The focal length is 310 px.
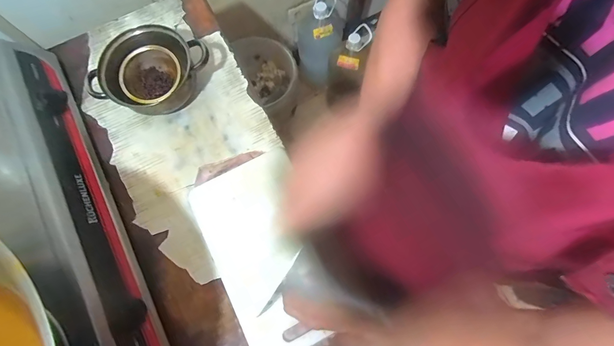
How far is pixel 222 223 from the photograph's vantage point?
558 millimetres

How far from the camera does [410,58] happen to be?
358 mm

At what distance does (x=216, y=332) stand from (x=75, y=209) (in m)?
0.32

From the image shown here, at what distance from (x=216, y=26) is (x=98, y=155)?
1.187ft

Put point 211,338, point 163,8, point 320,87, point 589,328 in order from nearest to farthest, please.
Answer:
point 589,328
point 211,338
point 163,8
point 320,87

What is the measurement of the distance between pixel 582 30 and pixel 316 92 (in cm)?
133.2

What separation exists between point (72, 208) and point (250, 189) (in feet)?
0.99

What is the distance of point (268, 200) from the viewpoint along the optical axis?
0.57m

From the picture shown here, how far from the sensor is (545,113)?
0.21 metres

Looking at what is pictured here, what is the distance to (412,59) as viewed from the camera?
14.11 inches

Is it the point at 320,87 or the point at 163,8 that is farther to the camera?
the point at 320,87

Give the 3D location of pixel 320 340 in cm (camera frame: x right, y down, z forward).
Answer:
(2.1, 27.1, 49.7)

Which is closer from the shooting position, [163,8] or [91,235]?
[91,235]

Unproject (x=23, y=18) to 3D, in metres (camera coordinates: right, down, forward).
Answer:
(-0.697, -0.379, 0.757)

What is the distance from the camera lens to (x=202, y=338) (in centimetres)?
50.1

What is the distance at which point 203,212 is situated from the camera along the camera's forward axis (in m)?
0.56

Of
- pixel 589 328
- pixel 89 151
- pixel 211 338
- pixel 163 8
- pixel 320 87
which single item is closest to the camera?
pixel 589 328

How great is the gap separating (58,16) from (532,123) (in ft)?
3.40

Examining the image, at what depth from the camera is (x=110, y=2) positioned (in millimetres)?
812

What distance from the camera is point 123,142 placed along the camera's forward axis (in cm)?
60.3

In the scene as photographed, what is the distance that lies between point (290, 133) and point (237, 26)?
1.796 ft

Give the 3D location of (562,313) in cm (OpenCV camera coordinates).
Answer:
(20.1, 11.0, 24.2)

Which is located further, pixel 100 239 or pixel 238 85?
pixel 238 85
